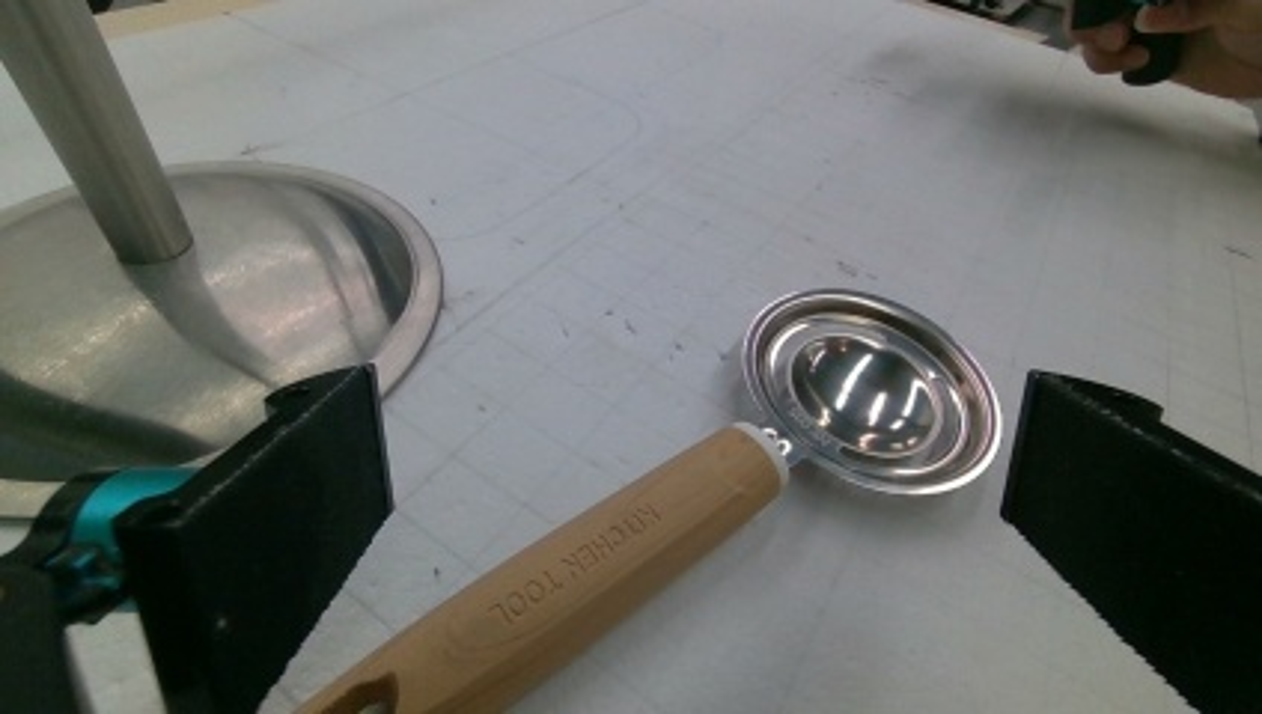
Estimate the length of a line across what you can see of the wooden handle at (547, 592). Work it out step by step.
True size ≈ 2.2 cm
Opposite edges: (520, 553), (585, 646)
Size in the image = √((585 - 520)² + (646 - 553)²) = 113 px
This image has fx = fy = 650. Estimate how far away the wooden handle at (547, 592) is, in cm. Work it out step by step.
Distance = focal length · true size / size in the image = 650 · 2.2 / 113 = 12.7 cm
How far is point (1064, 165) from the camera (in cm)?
35.5
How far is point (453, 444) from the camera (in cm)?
16.8
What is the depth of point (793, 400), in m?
0.18
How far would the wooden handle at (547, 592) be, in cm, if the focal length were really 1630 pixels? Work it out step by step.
Distance = focal length · true size / size in the image = 1630 · 2.2 / 113 = 31.7 cm
